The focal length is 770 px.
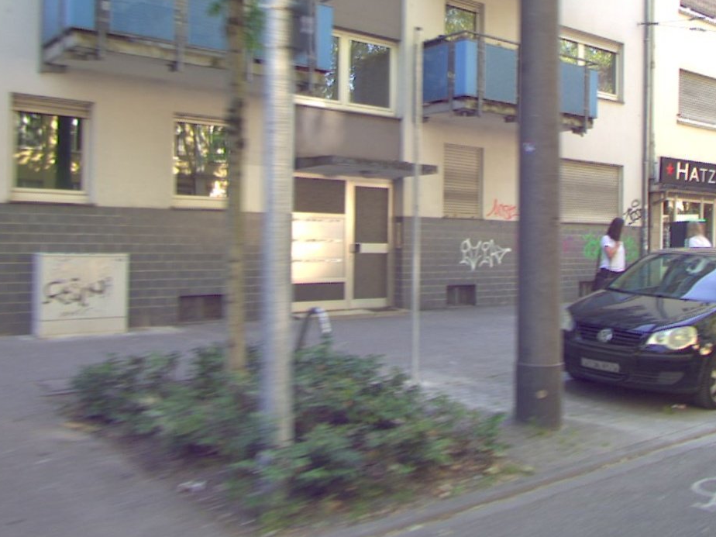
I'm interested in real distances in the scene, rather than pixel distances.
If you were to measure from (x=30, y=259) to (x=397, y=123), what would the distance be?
6.65 meters

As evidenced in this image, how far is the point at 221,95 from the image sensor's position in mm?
11617

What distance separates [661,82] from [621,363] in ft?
44.6

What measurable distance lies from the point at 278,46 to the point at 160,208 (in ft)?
23.0

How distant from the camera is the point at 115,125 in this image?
10.7 m

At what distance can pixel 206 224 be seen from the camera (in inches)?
455

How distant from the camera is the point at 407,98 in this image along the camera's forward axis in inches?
545

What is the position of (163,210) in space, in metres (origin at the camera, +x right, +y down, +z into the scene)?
(-2.80, -0.81, 11.14)

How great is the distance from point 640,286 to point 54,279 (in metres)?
7.12

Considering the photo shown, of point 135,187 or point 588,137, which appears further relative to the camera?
point 588,137

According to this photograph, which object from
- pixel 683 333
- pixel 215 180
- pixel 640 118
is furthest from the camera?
pixel 640 118

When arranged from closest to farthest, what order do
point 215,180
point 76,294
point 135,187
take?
point 76,294
point 135,187
point 215,180

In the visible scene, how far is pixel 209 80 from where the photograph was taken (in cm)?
1131

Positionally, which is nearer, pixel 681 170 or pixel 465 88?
pixel 465 88

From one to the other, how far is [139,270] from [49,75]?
277 cm

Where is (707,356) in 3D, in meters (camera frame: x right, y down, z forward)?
(3.19, 0.77, 6.96)

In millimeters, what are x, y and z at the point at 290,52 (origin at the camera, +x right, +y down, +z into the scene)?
(-398, -1241, 4547)

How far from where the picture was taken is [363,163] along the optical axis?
12153 mm

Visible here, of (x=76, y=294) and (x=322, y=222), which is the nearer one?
(x=76, y=294)

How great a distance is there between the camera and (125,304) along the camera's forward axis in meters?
10.6

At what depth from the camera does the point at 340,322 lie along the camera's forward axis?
11.8m

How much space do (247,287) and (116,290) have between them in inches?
85.7

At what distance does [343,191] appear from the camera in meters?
13.4
